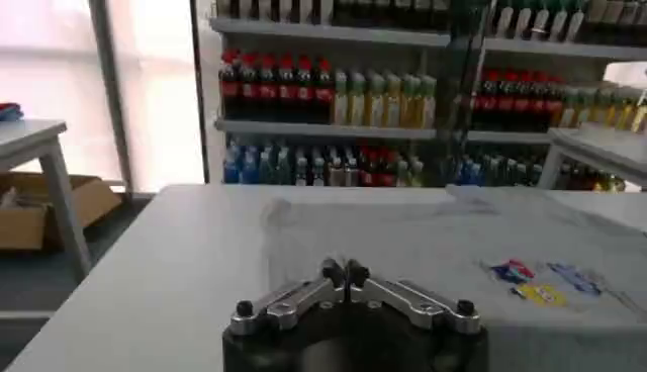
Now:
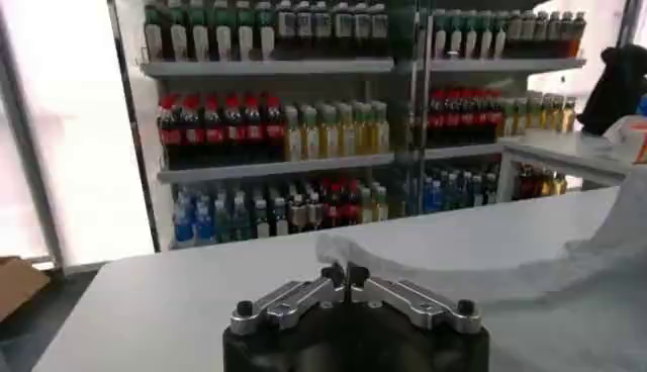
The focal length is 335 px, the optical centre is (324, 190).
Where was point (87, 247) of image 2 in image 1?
[153, 178]
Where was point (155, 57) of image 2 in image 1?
[222, 13]
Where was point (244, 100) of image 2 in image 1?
[298, 62]
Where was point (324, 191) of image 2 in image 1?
[362, 158]
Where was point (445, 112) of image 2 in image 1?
[497, 95]
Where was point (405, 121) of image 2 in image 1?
[452, 100]
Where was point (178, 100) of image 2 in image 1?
[239, 56]
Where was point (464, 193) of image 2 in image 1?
[505, 180]
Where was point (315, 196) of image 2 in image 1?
[353, 161]
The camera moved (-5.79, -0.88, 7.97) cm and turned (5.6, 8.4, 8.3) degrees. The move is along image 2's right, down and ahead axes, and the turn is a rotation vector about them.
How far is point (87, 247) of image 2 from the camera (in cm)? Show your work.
Same point in image 1: (153, 178)
Lens distortion: small
Corrected for the turn = (153, 178) rotated by (-5.6, -8.4, -8.3) degrees = (87, 242)
Disparity in y = 242 - 247 = -5 px, too small to triangulate
Depth ~ 176.2 cm
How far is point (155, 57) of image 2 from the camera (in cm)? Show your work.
Same point in image 1: (222, 13)
Lens distortion: small
Corrected for the turn = (222, 13) rotated by (-5.6, -8.4, -8.3) degrees = (148, 64)
Disparity in x = 148 - 155 = -7 px, too small to triangulate
Depth ~ 108.9 cm
